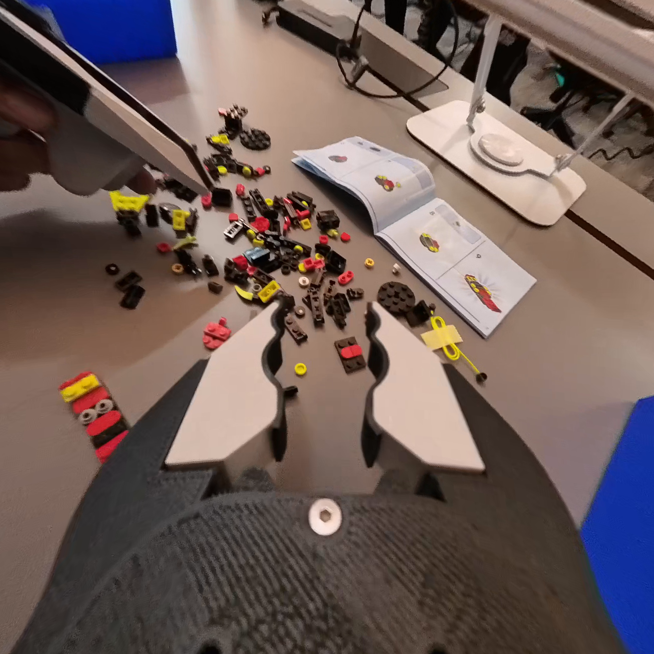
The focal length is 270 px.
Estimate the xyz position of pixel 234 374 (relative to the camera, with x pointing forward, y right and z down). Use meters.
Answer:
(0.086, -0.029, 0.015)

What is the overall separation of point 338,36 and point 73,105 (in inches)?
17.60

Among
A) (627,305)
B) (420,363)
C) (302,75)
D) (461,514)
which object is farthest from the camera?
(302,75)

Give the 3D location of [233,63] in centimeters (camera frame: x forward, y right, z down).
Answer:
(35.6, -12.1, -34.2)

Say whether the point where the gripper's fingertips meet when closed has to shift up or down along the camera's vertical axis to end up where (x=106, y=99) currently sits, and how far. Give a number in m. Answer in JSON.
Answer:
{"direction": "up", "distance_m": 0.097}

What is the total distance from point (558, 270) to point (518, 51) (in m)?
1.917

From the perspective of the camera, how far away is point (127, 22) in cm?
29.0

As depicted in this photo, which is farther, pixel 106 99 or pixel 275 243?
pixel 275 243

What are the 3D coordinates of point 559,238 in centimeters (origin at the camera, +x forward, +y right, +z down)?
(31.5, 26.7, -10.2)

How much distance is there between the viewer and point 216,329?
7.28 inches

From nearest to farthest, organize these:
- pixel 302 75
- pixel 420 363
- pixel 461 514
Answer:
pixel 461 514 < pixel 420 363 < pixel 302 75

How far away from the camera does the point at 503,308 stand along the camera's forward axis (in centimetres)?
24.7

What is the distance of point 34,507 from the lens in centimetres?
13.4

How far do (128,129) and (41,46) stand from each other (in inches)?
1.45

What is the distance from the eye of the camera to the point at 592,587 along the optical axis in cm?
4.5

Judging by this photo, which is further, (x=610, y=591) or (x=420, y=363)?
(x=610, y=591)

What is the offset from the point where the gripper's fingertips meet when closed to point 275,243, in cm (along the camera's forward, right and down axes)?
(7.3, -4.3, -5.4)

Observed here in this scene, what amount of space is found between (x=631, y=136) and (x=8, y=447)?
13.075ft

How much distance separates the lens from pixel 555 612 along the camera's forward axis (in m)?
0.040

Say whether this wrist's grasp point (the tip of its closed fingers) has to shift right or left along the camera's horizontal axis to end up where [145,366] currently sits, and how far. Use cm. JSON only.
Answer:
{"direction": "left", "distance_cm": 11.4}

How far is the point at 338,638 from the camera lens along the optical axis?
3.8 centimetres

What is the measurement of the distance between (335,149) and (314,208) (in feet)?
0.331

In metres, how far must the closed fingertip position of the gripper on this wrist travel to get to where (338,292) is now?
0.075

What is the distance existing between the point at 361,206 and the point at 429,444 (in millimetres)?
259

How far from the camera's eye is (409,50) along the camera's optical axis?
0.484 m

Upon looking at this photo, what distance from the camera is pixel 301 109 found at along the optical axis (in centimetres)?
33.9

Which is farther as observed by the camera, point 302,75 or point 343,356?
point 302,75
